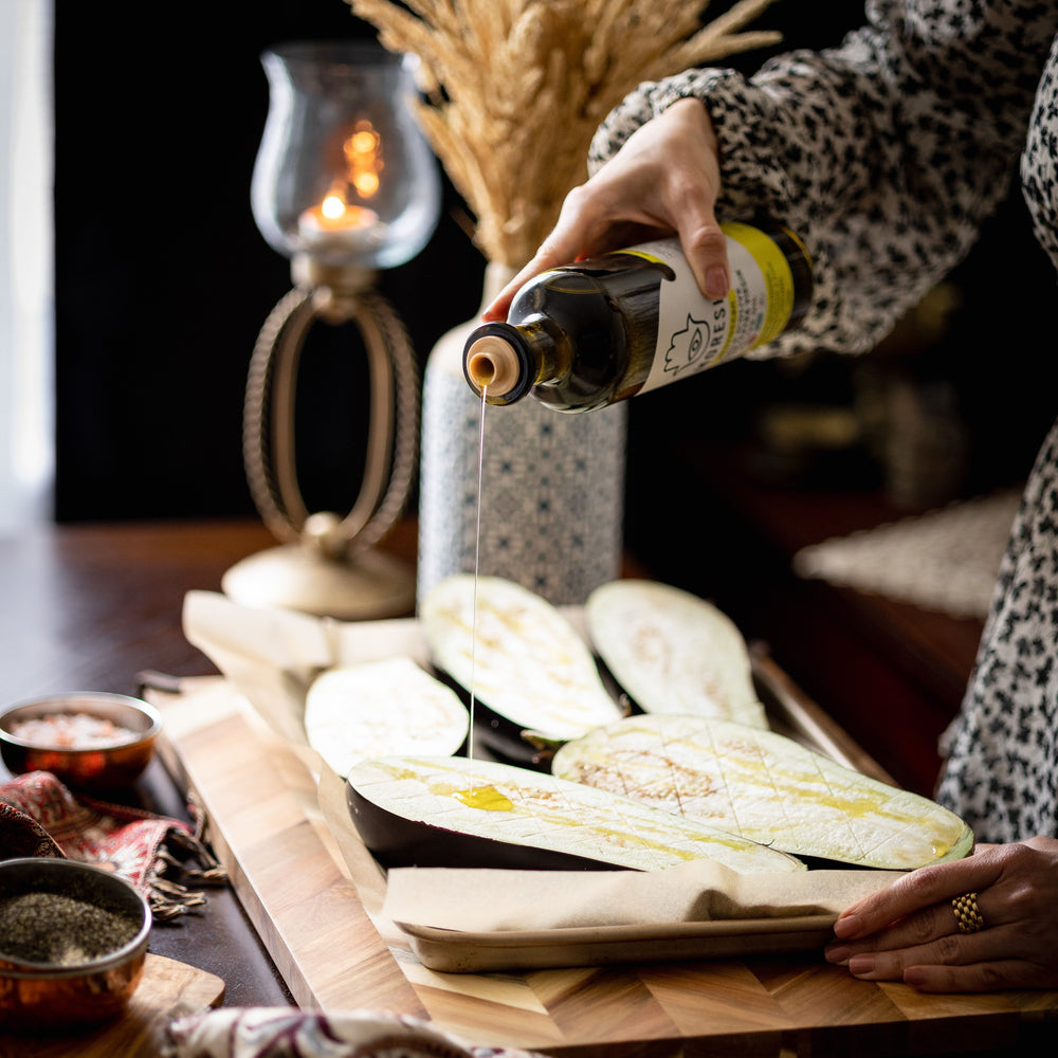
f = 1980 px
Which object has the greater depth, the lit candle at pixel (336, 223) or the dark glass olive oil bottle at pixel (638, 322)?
My answer is the lit candle.
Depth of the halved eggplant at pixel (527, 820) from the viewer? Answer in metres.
I'd say 0.98 metres.
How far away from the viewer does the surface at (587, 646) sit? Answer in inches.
49 inches or so.
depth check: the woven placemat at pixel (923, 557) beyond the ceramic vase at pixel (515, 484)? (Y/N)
Y.
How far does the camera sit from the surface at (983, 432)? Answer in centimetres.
That's 236 centimetres.
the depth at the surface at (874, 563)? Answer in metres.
It's about 1.99 metres away.
